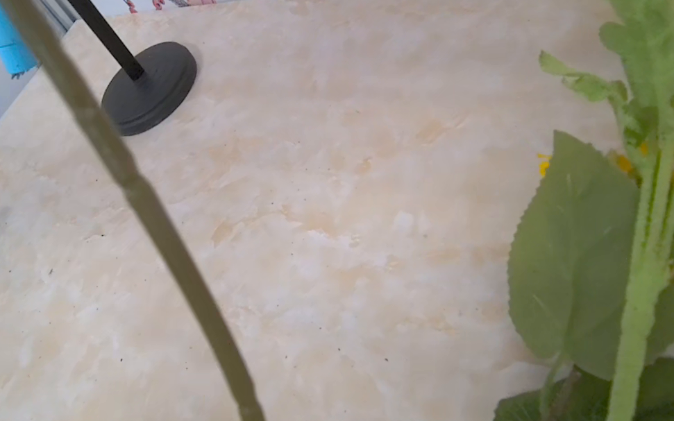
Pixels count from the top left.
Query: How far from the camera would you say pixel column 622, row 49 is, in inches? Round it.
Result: roughly 9 inches
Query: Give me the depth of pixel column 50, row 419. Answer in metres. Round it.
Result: roughly 0.29 metres
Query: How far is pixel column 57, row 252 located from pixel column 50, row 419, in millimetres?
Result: roughly 153 millimetres
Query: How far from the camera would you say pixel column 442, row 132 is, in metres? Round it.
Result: roughly 0.32 metres
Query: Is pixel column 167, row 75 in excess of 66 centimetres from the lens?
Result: no
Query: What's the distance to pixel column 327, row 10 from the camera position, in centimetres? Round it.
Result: roughly 45 centimetres
